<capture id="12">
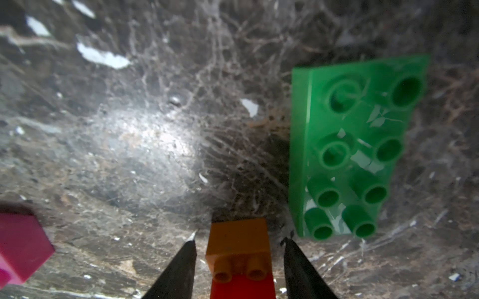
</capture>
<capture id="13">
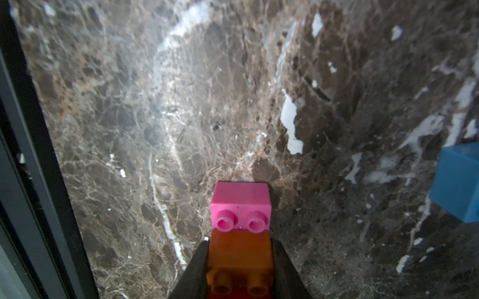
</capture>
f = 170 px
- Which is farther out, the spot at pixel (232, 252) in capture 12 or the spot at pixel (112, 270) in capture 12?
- the spot at pixel (112, 270) in capture 12
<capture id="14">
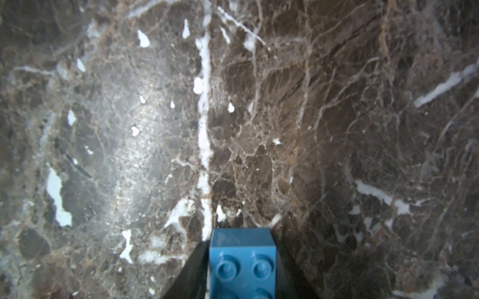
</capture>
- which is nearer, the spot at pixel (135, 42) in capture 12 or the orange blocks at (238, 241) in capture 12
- the spot at pixel (135, 42) in capture 12
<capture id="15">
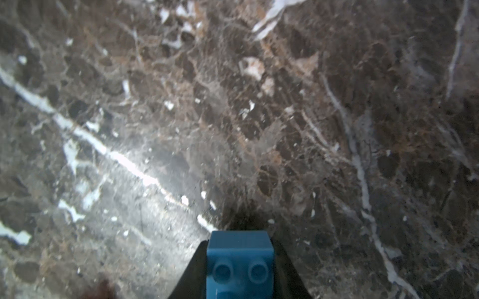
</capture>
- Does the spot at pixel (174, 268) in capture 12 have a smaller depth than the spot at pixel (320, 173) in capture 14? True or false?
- true
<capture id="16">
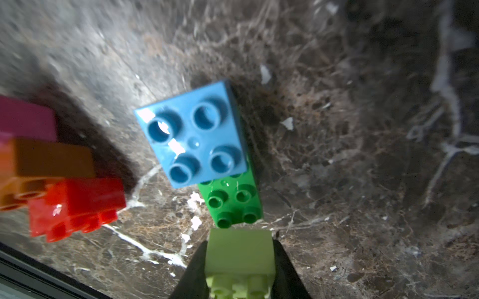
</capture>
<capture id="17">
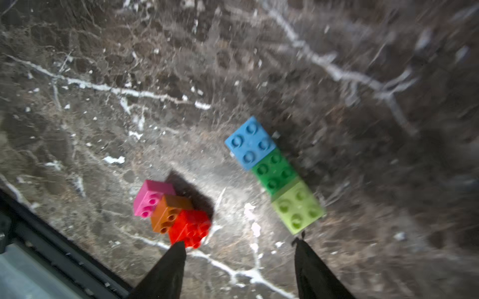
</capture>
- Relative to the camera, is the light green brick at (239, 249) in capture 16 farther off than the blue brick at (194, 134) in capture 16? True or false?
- true
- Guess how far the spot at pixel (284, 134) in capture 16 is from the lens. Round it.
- 10 centimeters
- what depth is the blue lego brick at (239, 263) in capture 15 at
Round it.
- 8 centimeters
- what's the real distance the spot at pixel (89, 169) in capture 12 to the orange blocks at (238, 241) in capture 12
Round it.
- 8 centimeters
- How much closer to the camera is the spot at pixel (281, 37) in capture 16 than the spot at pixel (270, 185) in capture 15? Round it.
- 4 centimeters
